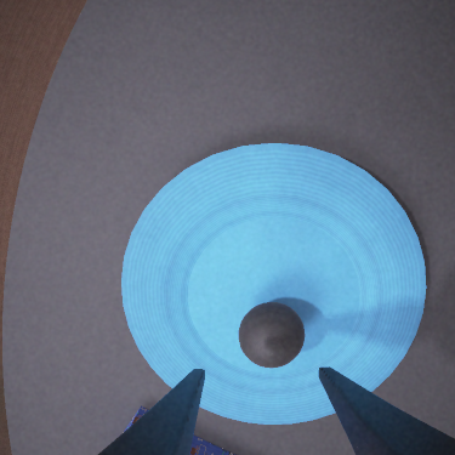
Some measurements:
<question>Tell me whether the jaws would still fall short of the plate located at column 273, row 251 once pushed 14cm along their axis.
A) Yes
B) No</question>
<answer>B) No</answer>
<question>Find: distance between gripper tips and the ball located at column 271, row 335.
A) 4.0cm
B) 7.6cm</question>
<answer>A) 4.0cm</answer>
<question>Say whether the point at column 434, row 204 is less than 30cm from the pincer tips.
A) No
B) Yes</question>
<answer>B) Yes</answer>
<question>How much must you move, and which ways, to put your fingers on the point at column 290, row 17?
A) 2.1cm left, 18.6cm down and 3.4cm forward
B) 2.1cm right, 18.6cm up and 3.4cm forward
C) 2.1cm right, 18.6cm down and 3.4cm forward
D) 2.1cm left, 18.6cm up and 3.4cm forward</question>
<answer>B) 2.1cm right, 18.6cm up and 3.4cm forward</answer>
<question>Checking alignment with the plate located at column 273, row 251: does the arm go left or right?
A) right
B) left</question>
<answer>A) right</answer>
<question>Where is the point at column 136, row 38 left-right relative to the gripper fingers, and how far?
A) 7.4cm left
B) 7.4cm right</question>
<answer>A) 7.4cm left</answer>
